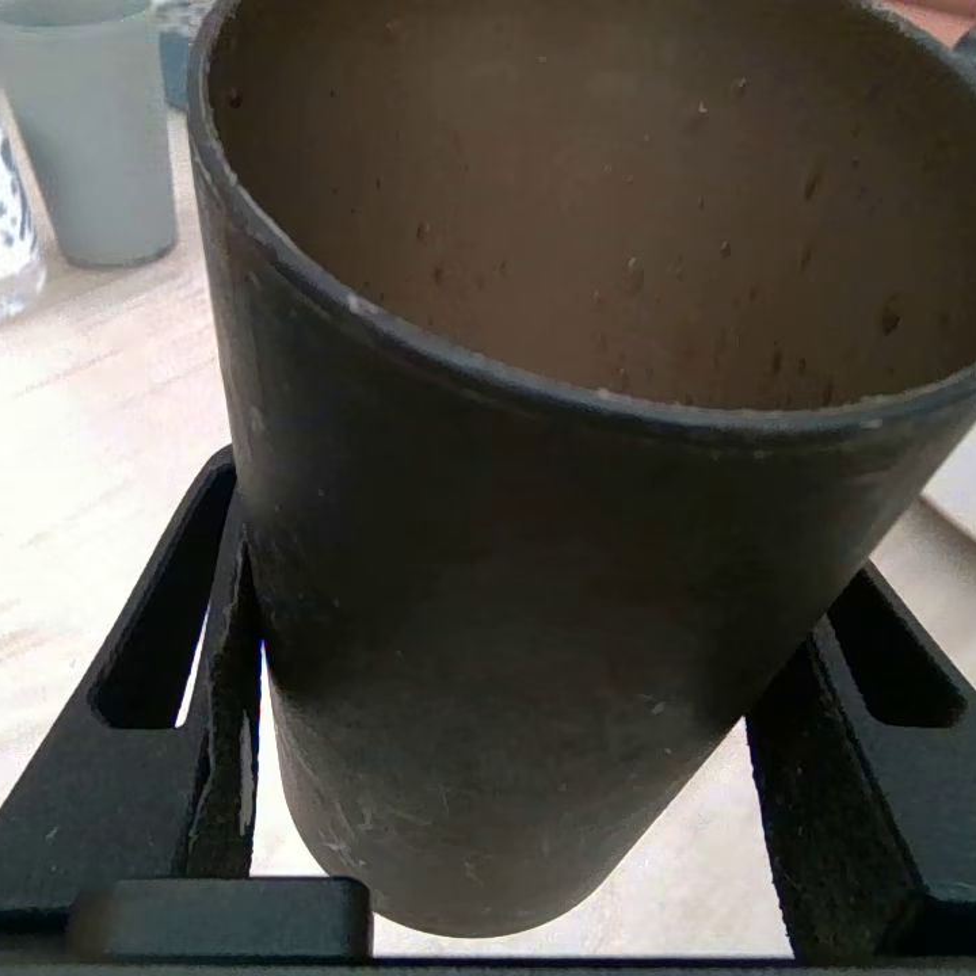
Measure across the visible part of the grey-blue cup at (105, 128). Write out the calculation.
Actual span ~ 6.6 cm
Endpoints: (24, 138), (166, 122)
Apparent span = sqrt((166 - 24)**2 + (138 - 122)**2) = 143 px
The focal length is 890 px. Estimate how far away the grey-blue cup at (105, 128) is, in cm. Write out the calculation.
Distance = focal length * actual span / apparent span = 890 * 6.6 / 143 = 41.1 cm
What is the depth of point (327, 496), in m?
0.093
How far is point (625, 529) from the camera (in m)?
0.078
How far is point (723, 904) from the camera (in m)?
0.216
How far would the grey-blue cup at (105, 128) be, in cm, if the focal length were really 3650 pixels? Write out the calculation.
Distance = focal length * actual span / apparent span = 3650 * 6.6 / 143 = 168.5 cm
